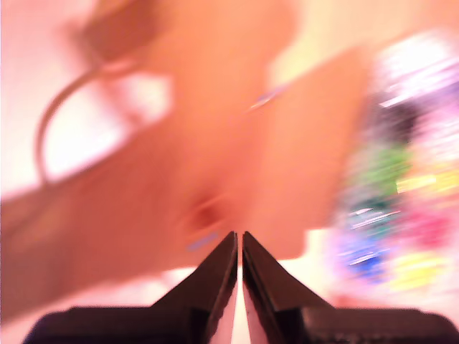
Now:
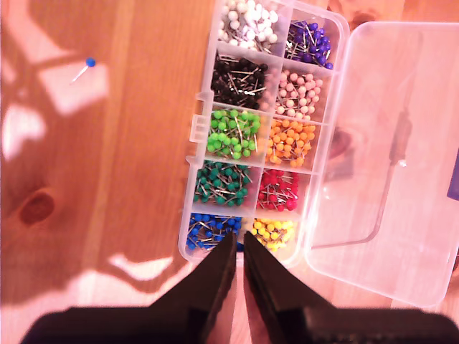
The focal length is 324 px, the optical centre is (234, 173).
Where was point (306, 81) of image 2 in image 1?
out of view
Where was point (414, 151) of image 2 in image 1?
out of view
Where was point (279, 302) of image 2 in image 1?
on the gripper
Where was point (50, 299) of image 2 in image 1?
hidden
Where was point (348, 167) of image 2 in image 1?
out of view
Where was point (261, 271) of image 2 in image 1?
on the gripper
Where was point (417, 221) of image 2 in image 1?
out of view
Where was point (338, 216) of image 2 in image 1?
out of view
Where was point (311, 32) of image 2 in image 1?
out of view
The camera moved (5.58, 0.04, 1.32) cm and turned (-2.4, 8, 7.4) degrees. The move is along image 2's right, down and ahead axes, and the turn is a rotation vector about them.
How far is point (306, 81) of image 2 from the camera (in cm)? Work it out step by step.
Same point in image 1: out of view, so can't triangulate
Depth ≈ 16.4 cm
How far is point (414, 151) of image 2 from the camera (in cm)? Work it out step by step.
Same point in image 1: out of view, so can't triangulate
Depth ≈ 20.1 cm
